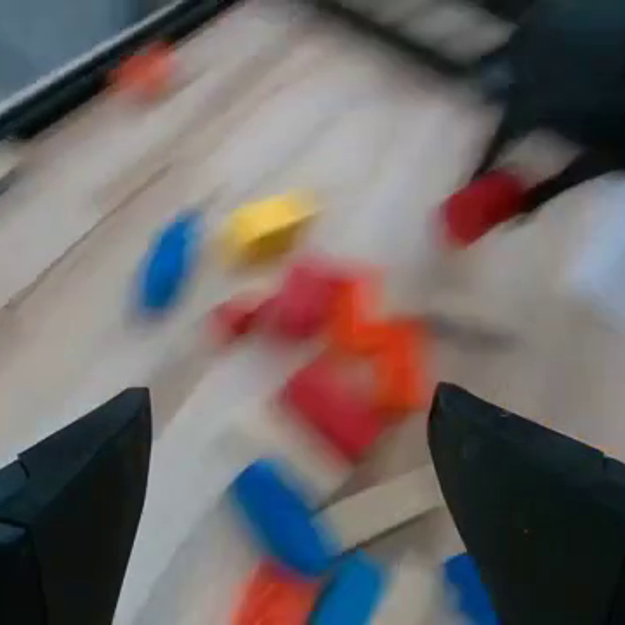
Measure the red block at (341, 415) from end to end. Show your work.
Actual size ≈ 6.1 cm
Edge pixels: (298, 371), (371, 445)
Size in the image = √((371 - 298)² + (445 - 371)²) = 104 px
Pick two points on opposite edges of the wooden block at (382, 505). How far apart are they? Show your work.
Actual size ≈ 2.5 cm
Edge pixels: (375, 487), (392, 528)
Size in the image = √((392 - 375)² + (528 - 487)²) = 44 px
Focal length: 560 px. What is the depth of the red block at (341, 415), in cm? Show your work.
Distance from the camera = focal length · actual size / size in the image = 560 · 6.1 / 104 = 32.8 cm
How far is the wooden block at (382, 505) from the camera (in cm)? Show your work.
Distance from the camera = focal length · actual size / size in the image = 560 · 2.5 / 44 = 31.8 cm
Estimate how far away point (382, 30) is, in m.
0.661
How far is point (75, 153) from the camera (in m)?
0.453
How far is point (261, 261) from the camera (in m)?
0.434
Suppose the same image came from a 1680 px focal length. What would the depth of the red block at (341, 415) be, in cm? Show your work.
Distance from the camera = focal length · actual size / size in the image = 1680 · 6.1 / 104 = 98.5 cm
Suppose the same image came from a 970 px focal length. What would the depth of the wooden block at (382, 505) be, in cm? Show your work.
Distance from the camera = focal length · actual size / size in the image = 970 · 2.5 / 44 = 55.1 cm
